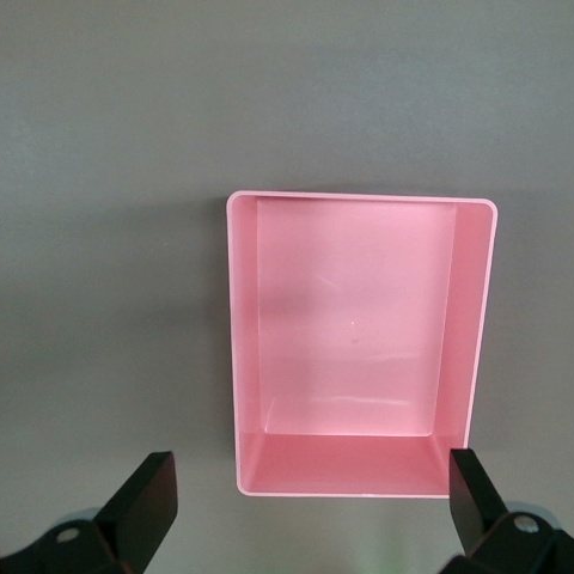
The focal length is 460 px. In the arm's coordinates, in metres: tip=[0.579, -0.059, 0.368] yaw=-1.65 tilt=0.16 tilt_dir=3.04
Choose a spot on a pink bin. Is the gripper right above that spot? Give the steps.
Pink bin: at (358, 292)
Going straight down, the gripper lands at: (331, 252)
Offset right in the picture ≈ 0.030 m
Offset up in the picture ≈ -0.047 m
Picture right, in the arm's axes = (cos(yaw), sin(yaw)) = (cos(-1.65), sin(-1.65)) = (-0.079, -0.997)
Picture up, in the arm's axes = (-sin(yaw), cos(yaw)) = (0.997, -0.079)
Move = offset right × picture right + offset up × picture up = 0.030 × (-0.079, -0.997) + (-0.047) × (0.997, -0.079) = (-0.049, -0.026) m
New position = tip + move = (0.579, -0.059) + (-0.049, -0.026) = (0.530, -0.085) m
Length of the move = √((-0.049)² + (-0.026)²) = 0.055 m
Lined up (within 0.02 m)? 0.055 ≥ 0.02, so no
